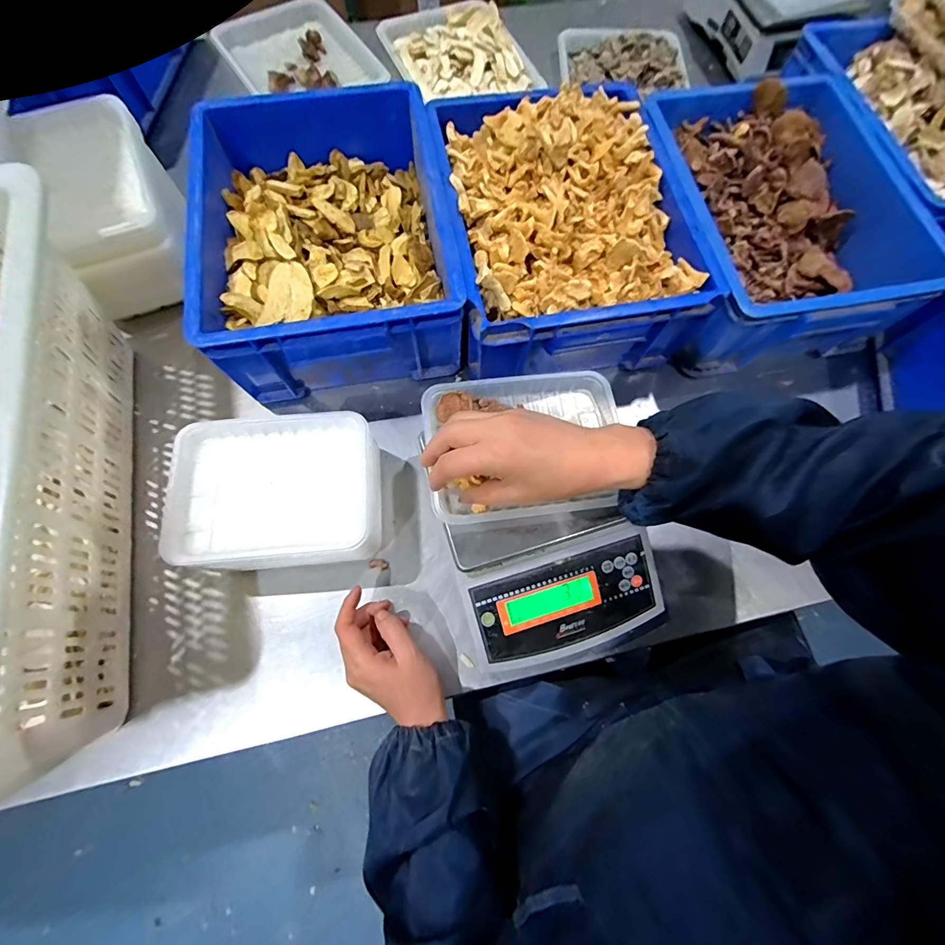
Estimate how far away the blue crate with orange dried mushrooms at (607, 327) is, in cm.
51.0
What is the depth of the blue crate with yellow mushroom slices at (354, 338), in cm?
50.6
